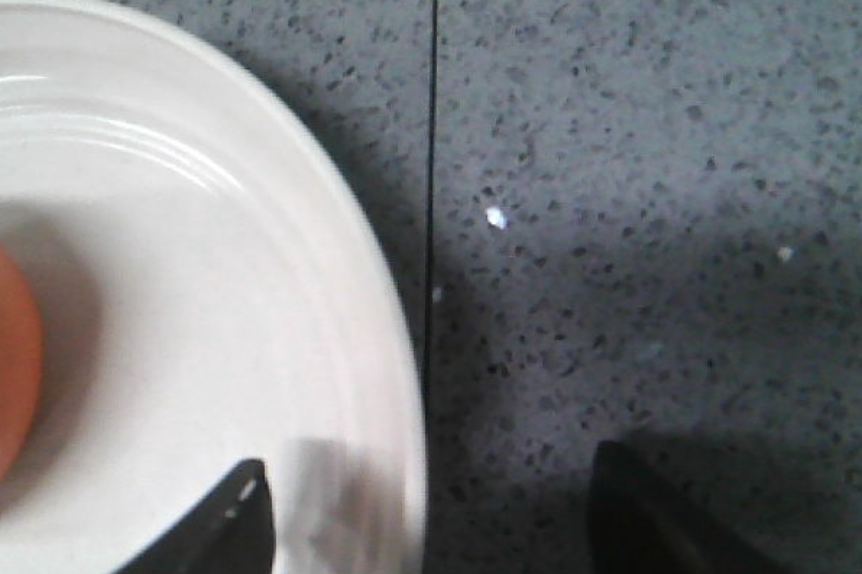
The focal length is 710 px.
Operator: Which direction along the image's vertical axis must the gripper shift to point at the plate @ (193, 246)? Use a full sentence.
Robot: To line up on the plate, the camera view shows the gripper should go up.
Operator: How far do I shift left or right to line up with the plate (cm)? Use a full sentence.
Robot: Compared with the fingertips, the plate sits off to the side by 5.0 cm to the left.
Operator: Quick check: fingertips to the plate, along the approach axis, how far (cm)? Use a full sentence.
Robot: The plate lies ahead of the gripper tips, along the gripper axis, by 4.1 cm.
